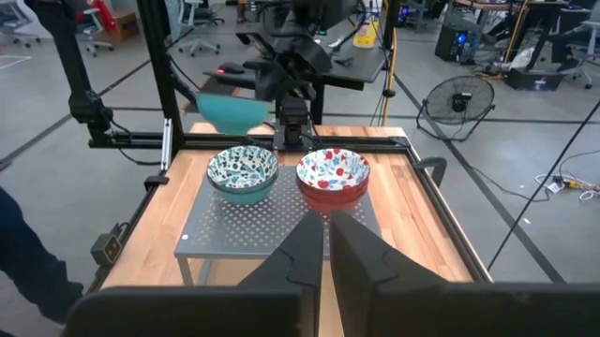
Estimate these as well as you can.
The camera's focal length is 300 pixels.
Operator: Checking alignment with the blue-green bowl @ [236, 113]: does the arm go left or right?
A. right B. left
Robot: B
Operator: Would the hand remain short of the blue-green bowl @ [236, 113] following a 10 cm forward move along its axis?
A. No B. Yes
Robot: B
